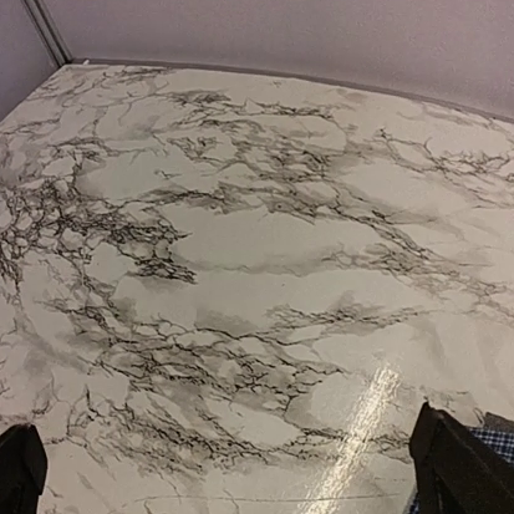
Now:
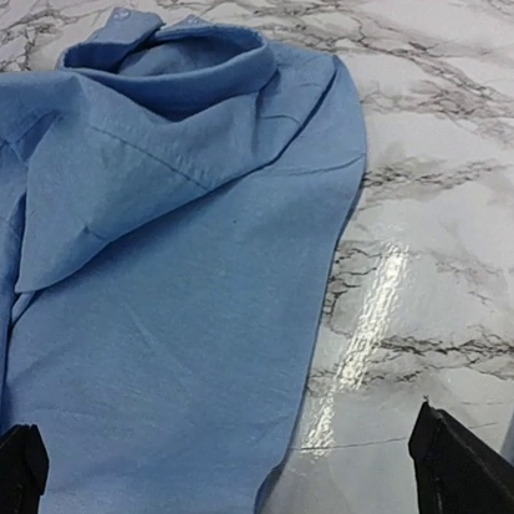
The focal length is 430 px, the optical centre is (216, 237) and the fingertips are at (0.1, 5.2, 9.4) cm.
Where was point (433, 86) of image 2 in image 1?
[384, 248]
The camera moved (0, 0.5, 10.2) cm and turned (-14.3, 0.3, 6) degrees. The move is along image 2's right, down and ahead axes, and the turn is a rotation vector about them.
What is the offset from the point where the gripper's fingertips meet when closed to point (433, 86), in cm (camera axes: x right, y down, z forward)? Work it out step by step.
Same point in image 1: (384, 248)
Lens distortion: too large to triangulate
Depth ≈ 24.0 cm
Right of the camera ≈ 14.0 cm
Down from the camera ≈ -9.7 cm
Offset = (right, down, depth) − fingertips = (14.0, -9.7, 24.0) − (0.1, 5.2, 9.4) = (13.9, -14.9, 14.6) cm
Would the fingertips close on that exact spot? no
